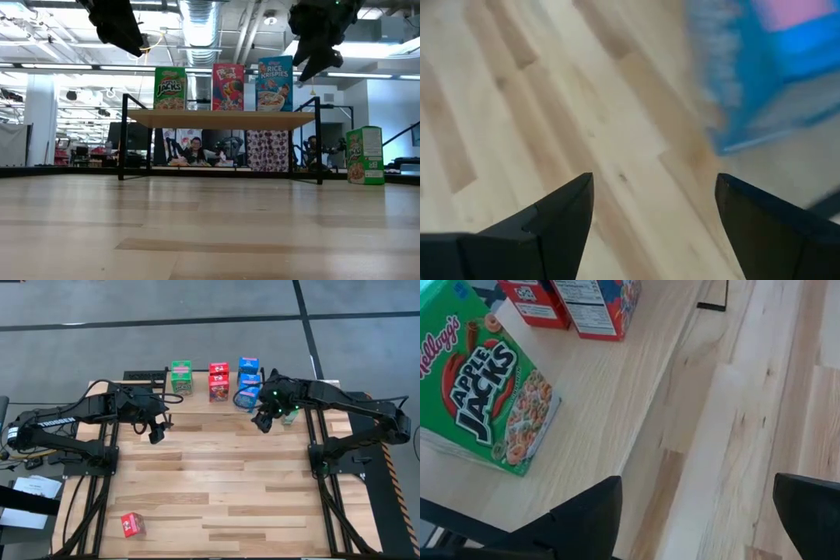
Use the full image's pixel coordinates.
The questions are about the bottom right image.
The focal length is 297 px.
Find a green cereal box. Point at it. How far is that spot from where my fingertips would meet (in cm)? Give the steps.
Where the fingertips would meet: at (697, 489), depth ~ 11.0 cm
Green cereal box: at (460, 385), depth ~ 15.5 cm
Forward = object depth - fingertip depth = 15.5 - 11.0 = 4.5 cm
Right of the fingertips ~ -12.1 cm
Down from the fingertips ~ -4.6 cm
Total distance = sqrt(forward**2 + right**2 + down**2) = sqrt(4.5**2 + (-12.1)**2 + (-4.6)**2) = 13.7 cm
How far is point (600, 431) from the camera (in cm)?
23.0
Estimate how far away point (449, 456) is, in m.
0.23
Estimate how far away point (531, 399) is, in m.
0.21
